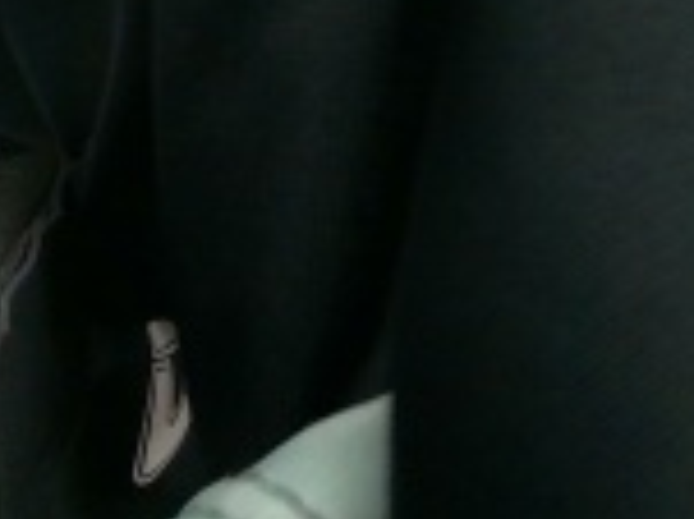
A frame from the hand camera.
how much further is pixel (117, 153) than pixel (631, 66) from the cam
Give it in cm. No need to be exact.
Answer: 3 centimeters
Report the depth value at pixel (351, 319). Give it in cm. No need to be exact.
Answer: 8 centimeters
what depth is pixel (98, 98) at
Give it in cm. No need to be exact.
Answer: 9 centimeters
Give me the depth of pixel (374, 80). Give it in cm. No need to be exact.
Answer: 8 centimeters
